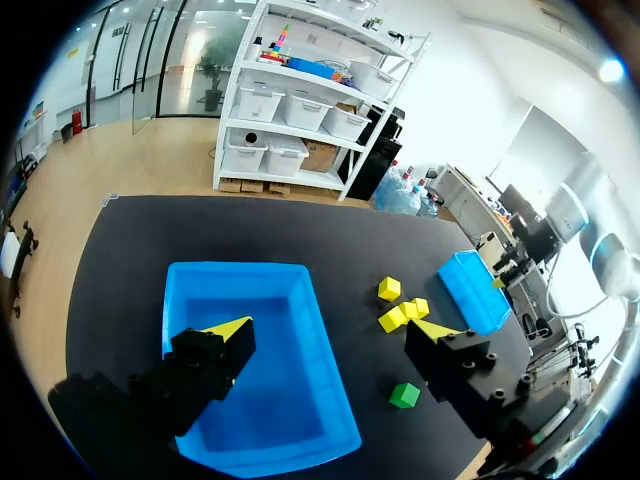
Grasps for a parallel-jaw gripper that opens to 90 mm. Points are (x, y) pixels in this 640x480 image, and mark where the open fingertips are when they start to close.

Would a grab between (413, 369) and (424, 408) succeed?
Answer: No

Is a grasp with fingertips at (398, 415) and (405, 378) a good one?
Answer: Yes

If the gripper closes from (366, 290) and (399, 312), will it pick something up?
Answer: No

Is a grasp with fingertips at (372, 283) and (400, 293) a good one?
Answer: Yes

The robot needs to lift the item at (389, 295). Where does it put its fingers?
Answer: [[375, 283], [398, 299]]

